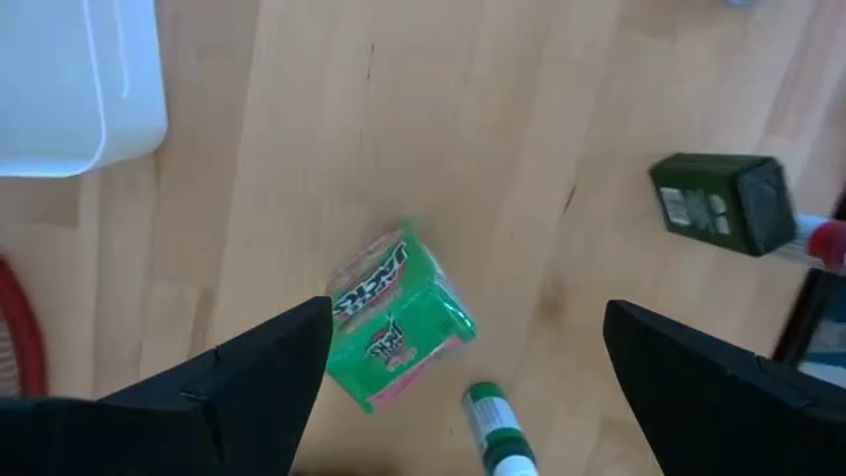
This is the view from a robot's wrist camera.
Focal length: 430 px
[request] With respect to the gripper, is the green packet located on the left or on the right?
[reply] left
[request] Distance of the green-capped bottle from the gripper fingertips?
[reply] 223 millimeters
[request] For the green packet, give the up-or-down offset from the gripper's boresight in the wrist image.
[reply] down by 44 millimeters
